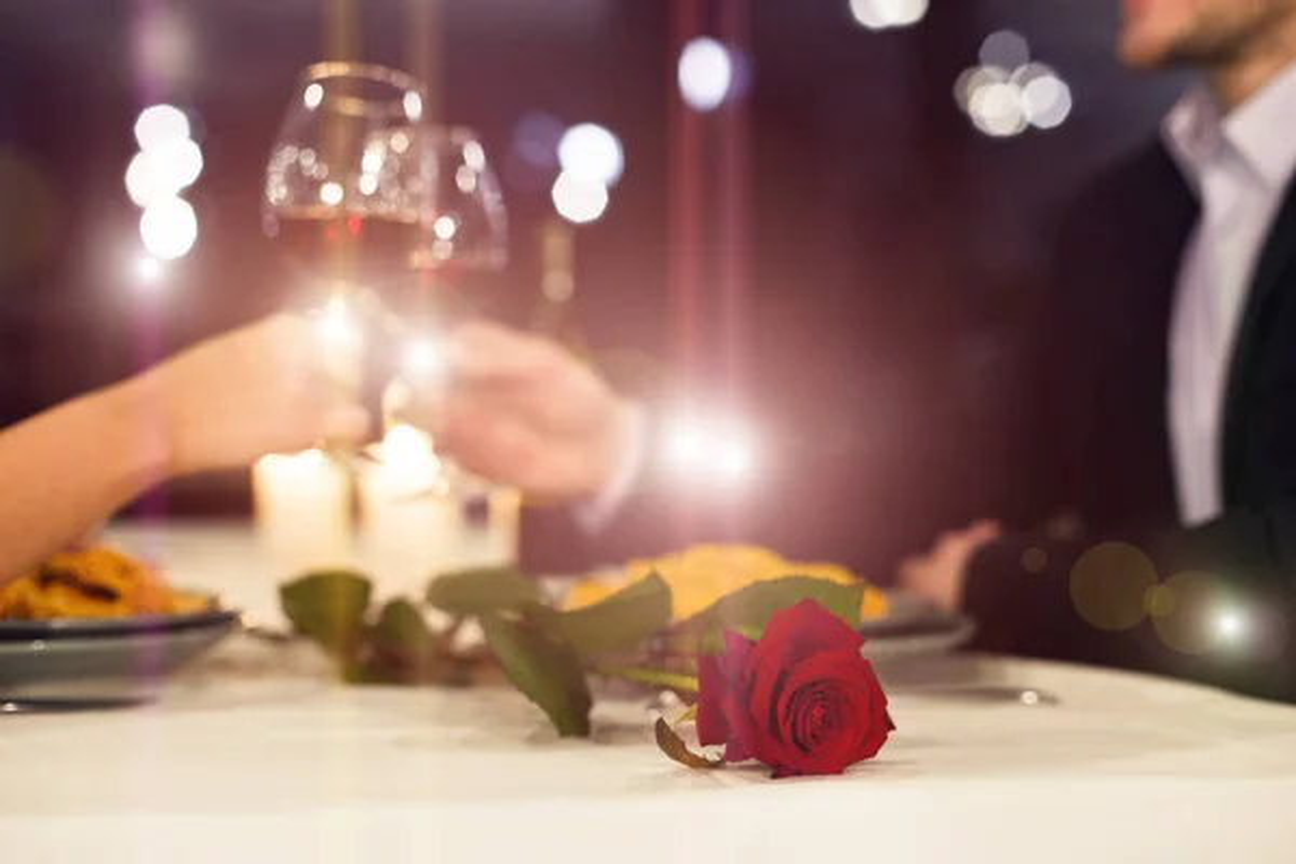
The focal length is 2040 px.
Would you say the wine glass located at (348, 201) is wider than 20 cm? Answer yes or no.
no
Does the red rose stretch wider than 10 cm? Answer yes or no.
no
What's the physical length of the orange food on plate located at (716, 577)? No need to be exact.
Best guess, 14 cm.
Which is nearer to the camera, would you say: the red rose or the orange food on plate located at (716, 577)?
That would be the red rose.
